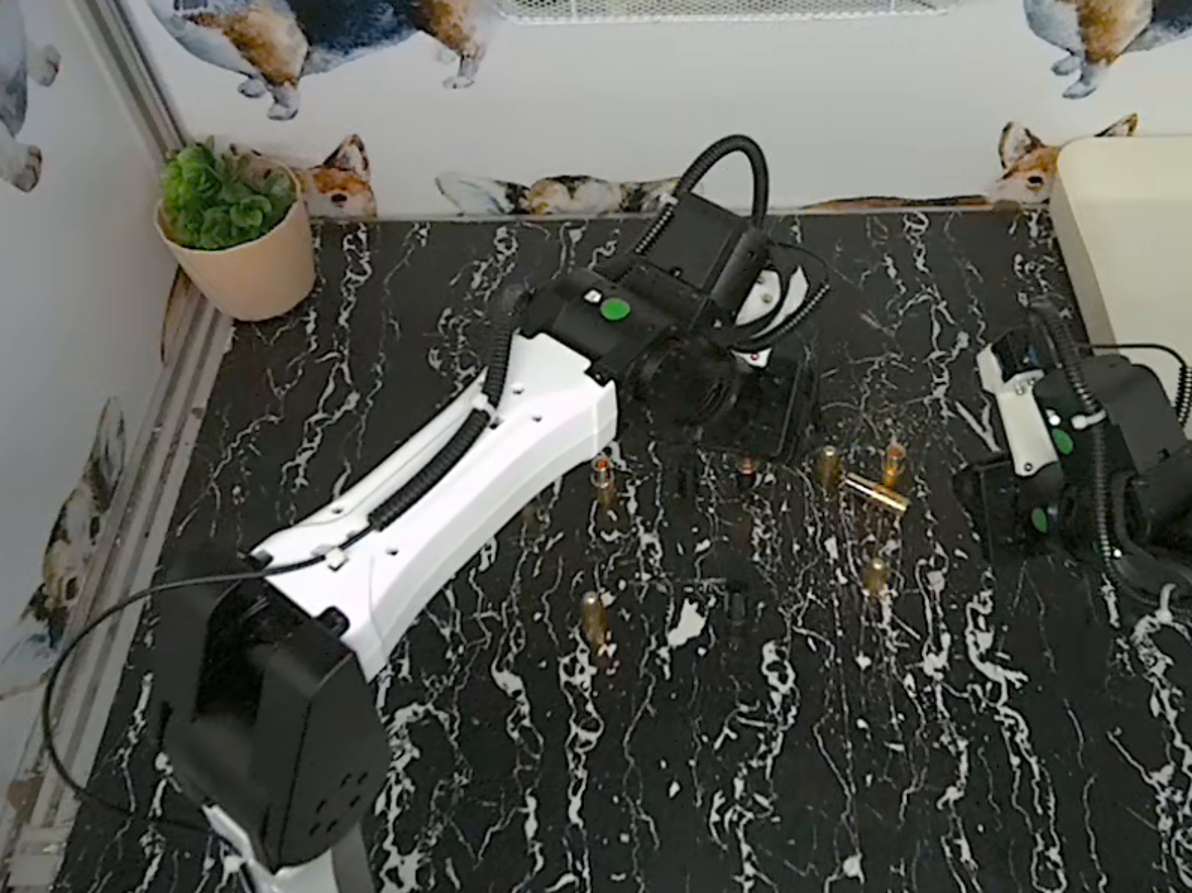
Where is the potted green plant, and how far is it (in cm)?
(237, 219), 105.1 cm
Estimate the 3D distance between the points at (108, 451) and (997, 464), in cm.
82.2
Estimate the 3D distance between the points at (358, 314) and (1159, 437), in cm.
82.6
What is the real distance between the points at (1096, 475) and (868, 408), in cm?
48.0
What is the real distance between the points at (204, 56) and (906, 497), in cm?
79.8
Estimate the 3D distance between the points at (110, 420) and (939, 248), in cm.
84.9
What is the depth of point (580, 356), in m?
0.564
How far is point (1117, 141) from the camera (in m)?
1.211
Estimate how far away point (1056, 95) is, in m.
1.163
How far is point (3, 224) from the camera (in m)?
0.866
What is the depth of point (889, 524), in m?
0.995
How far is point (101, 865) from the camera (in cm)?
82.1
